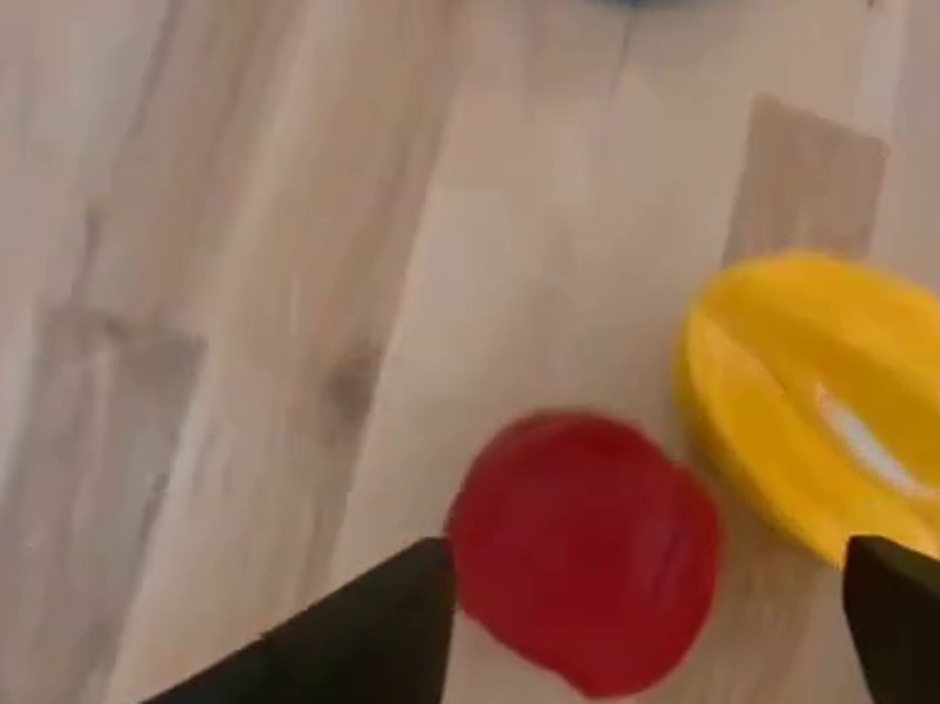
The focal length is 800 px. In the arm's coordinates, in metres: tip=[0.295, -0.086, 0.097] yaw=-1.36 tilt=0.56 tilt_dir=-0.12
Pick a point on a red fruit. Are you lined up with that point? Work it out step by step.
Red fruit: pixel (586, 520)
Where the gripper would land: (585, 570)
Offset right in the image ≈ 0.001 m
Offset up in the image ≈ 0.010 m
Image right, in the arm's axes = (cos(yaw), sin(yaw)) = (cos(-1.36), sin(-1.36)) = (0.209, -0.978)
Image up, in the arm's axes = (-sin(yaw), cos(yaw)) = (0.978, 0.209)
Move = offset right × image right + offset up × image up = 0.001 × (0.209, -0.978) + 0.010 × (0.978, 0.209) = (0.010, 0.001) m
New position = tip + move = (0.295, -0.086) + (0.010, 0.001) = (0.305, -0.085) m
Length of the move = √(0.010² + 0.001²) = 0.010 m
Lined up (within 0.02 m)? 0.010 < 0.02, so yes
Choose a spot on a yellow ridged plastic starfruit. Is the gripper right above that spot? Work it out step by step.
Yellow ridged plastic starfruit: pixel (847, 412)
Where the gripper would land: (585, 570)
Offset right in the image ≈ 0.064 m
Offset up in the image ≈ 0.036 m
Image right, in the arm's axes = (cos(yaw), sin(yaw)) = (cos(-1.36), sin(-1.36)) = (0.209, -0.978)
Image up, in the arm's axes = (-sin(yaw), cos(yaw)) = (0.978, 0.209)
Move = offset right × image right + offset up × image up = 0.064 × (0.209, -0.978) + 0.036 × (0.978, 0.209) = (0.049, -0.055) m
New position = tip + move = (0.295, -0.086) + (0.049, -0.055) = (0.344, -0.141) m
Length of the move = √(0.049² + (-0.055)²) = 0.074 m
Lined up (within 0.02 m)? 0.074 ≥ 0.02, so no
